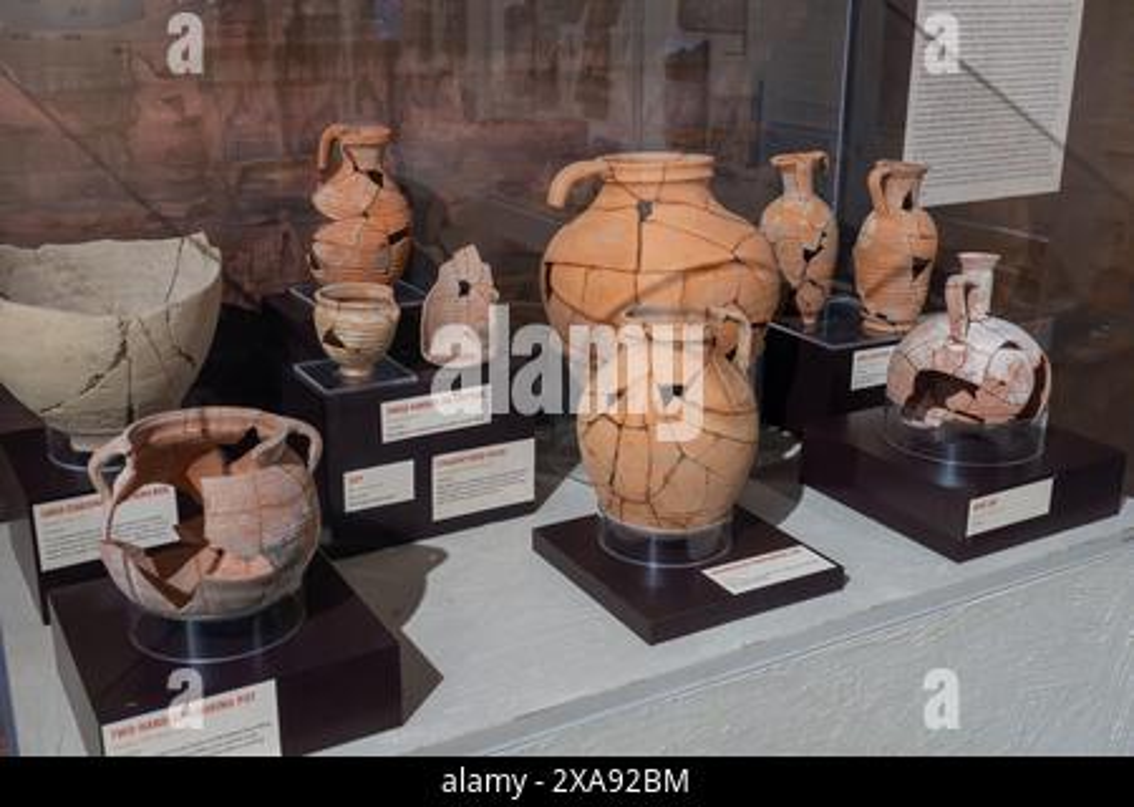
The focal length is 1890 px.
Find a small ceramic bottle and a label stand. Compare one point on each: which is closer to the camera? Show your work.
Small ceramic bottle: at (802, 233), depth: about 219.9 cm
Label stand: at (278, 677), depth: about 159.8 cm
Depths: 159.8 < 219.9
Closer: label stand
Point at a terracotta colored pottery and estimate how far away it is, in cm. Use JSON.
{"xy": [653, 245], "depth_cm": 194.0}
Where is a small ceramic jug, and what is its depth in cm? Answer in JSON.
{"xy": [895, 250], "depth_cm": 219.6}
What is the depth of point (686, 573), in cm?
185.6
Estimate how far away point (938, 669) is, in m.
1.83
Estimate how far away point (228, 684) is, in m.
1.59
